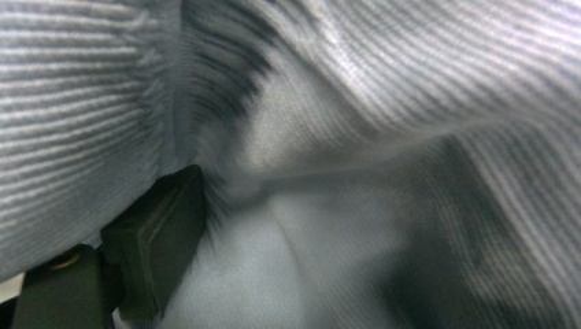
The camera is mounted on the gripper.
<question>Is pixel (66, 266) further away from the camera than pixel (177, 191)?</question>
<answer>no</answer>
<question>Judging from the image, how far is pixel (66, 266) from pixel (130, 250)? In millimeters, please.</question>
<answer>12mm</answer>
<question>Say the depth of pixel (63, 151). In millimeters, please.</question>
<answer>55mm</answer>
